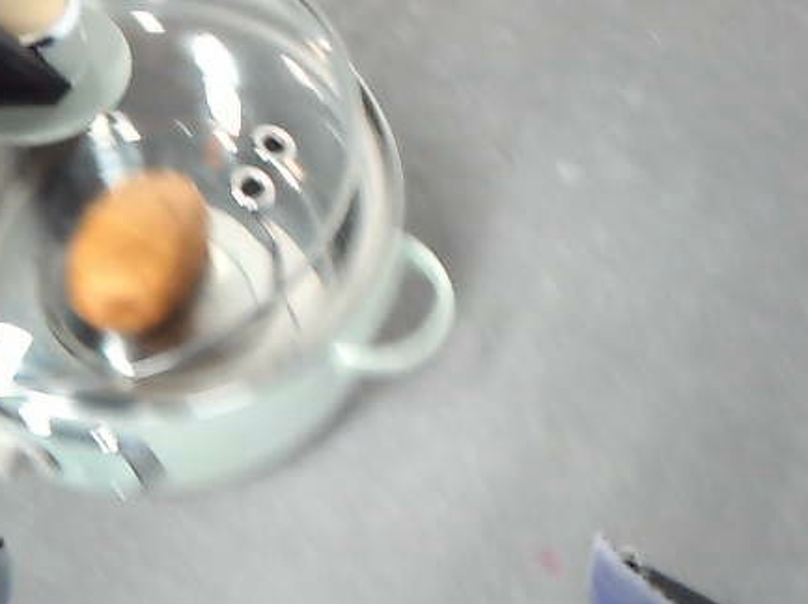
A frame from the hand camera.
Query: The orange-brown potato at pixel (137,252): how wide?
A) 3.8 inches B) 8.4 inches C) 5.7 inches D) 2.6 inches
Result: D)
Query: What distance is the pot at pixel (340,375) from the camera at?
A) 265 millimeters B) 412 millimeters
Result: B)
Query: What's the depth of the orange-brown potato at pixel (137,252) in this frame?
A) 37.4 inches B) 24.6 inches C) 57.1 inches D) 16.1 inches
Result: D)
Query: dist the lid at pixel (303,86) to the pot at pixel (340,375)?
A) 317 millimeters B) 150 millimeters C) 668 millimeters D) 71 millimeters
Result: B)
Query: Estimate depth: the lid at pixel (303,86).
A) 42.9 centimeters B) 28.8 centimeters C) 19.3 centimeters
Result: A)
